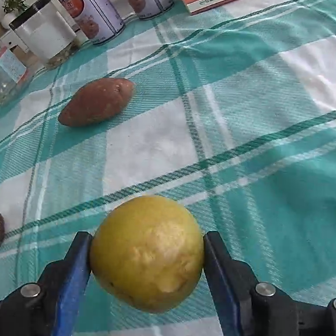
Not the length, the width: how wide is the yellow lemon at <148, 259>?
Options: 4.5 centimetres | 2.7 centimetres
4.5 centimetres

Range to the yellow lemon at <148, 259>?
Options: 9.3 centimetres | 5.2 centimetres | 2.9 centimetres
9.3 centimetres

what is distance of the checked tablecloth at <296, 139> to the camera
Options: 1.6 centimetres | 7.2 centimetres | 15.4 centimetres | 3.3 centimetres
15.4 centimetres

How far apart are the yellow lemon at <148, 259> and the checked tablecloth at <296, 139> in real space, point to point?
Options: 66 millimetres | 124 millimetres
124 millimetres

